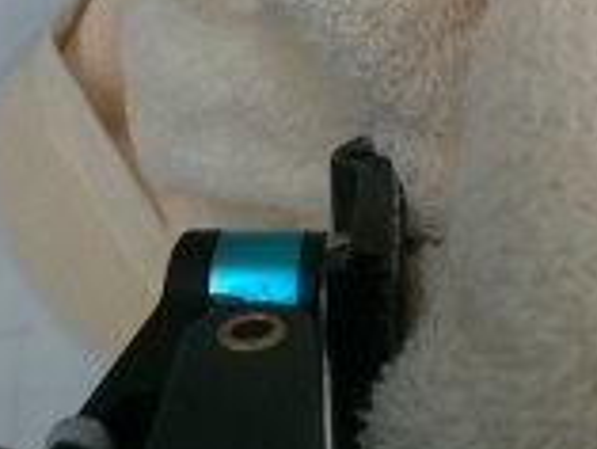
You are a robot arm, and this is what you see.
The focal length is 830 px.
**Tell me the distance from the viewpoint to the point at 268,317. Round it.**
8 cm

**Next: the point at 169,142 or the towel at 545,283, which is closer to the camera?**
The towel at 545,283

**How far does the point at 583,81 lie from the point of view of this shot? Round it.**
8 cm

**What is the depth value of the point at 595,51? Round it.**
8 cm

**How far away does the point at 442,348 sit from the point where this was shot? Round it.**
9 cm

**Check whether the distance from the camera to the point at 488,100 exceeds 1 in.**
Yes

